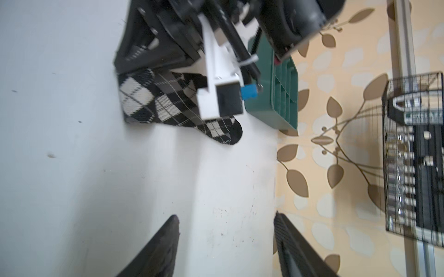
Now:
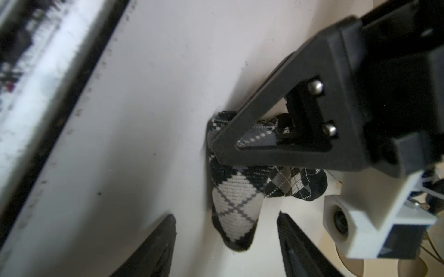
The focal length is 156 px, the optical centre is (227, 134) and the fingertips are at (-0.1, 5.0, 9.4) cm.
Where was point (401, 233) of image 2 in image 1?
[224, 92]
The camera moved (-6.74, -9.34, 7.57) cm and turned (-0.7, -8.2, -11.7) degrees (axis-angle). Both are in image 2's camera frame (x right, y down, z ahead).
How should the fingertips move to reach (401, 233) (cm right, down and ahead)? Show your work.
Same point in image 1: (224, 92)
Lens distortion: small
Without the rotation = (224, 92) rotated by (0.7, 8.2, 11.7) degrees = (255, 92)
Shift in x = 255 - 401 = -146 px
Pixels from centre = 255 - 227 = 28 px
Depth = (focal length * move right - pixels from centre * move ahead) / shift = (156 * (-6.74) - 28 * 7.57) / (-146) = (-1051.44 - 211.96) / (-146) = -1263.4 / (-146) = 8.7 cm
Right of the camera ~ 9.8 cm
Down from the camera ~ 5.2 cm
From the fingertips = (right, down, depth) - fingertips = (9.8, 5.2, 8.7) - (-0.1, 5.0, 9.4) = (9.9, 0.2, -0.7) cm
Would closing now pinch that exact spot? no
